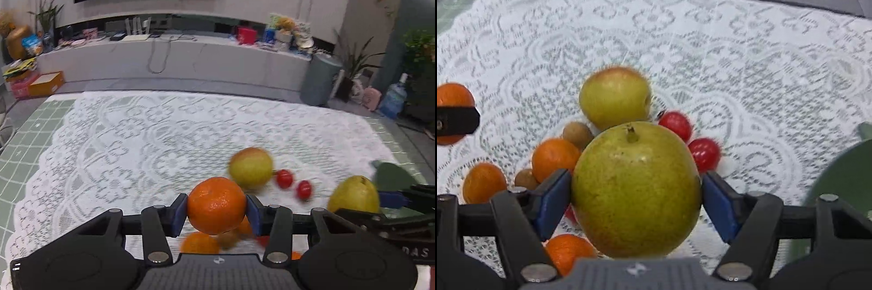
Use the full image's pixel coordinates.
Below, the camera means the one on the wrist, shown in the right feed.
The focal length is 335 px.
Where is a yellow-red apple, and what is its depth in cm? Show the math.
Pixel: (615, 97)
Edge pixels: (579, 105), (650, 87)
Size in the image = √((650 − 579)² + (105 − 87)²) = 73 px
Actual size ≈ 6.7 cm
Depth = focal length × actual size ÷ size in the image = 335 × 6.7 ÷ 73 = 30.7 cm
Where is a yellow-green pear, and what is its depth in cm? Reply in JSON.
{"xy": [636, 189], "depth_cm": 11.6}
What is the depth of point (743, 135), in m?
0.305
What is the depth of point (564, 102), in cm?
36.4
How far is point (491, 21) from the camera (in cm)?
53.1
